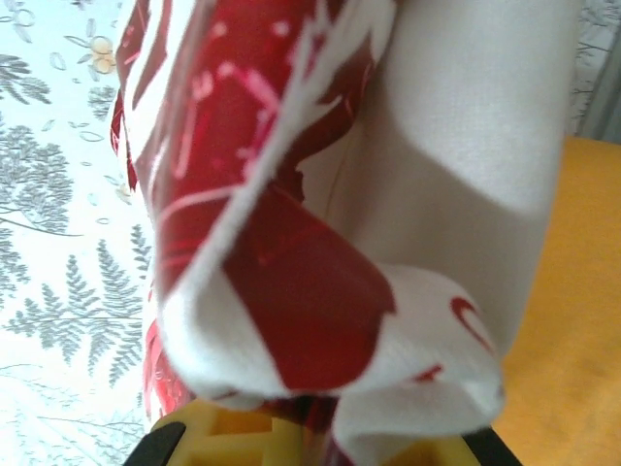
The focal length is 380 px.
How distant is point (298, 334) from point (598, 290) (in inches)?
6.02

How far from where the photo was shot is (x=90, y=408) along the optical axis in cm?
20.8

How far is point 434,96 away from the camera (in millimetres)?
79

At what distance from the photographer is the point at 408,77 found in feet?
0.265

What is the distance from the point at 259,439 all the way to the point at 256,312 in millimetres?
23

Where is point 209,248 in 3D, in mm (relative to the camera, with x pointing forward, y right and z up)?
(52, -14, -2)

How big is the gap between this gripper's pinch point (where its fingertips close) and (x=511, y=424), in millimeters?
114

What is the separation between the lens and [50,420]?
0.207 m

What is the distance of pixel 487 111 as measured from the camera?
7.7 cm

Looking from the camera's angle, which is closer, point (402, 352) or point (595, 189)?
point (402, 352)

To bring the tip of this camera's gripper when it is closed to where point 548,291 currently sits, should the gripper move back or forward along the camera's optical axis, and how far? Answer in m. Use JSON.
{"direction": "forward", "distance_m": 0.059}

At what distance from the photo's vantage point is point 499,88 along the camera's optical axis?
0.253 feet

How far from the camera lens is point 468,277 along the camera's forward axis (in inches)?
3.09

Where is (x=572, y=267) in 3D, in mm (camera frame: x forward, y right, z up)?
(151, 104, -14)

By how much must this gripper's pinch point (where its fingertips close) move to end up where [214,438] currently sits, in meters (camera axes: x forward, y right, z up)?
(-0.035, -0.017, 0.003)

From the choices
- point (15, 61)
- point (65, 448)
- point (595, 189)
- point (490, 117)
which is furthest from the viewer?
point (65, 448)

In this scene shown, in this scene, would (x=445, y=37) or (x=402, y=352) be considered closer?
(x=402, y=352)

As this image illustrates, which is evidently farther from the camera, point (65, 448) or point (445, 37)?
point (65, 448)

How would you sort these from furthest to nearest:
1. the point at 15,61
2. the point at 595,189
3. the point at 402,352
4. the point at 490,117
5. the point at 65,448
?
the point at 65,448 > the point at 15,61 > the point at 595,189 > the point at 490,117 > the point at 402,352

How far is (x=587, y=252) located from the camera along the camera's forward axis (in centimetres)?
14.9

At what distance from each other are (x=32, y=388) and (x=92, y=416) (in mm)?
35

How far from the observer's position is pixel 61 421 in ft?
0.681

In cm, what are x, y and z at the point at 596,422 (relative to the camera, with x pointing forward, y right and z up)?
(15.7, 11.9, -8.0)

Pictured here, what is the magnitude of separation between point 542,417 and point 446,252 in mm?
126

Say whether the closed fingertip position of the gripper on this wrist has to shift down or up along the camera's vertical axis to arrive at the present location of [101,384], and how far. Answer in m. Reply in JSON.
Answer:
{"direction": "down", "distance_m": 0.048}

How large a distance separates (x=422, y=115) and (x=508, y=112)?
17mm

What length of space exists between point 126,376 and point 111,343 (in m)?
0.021
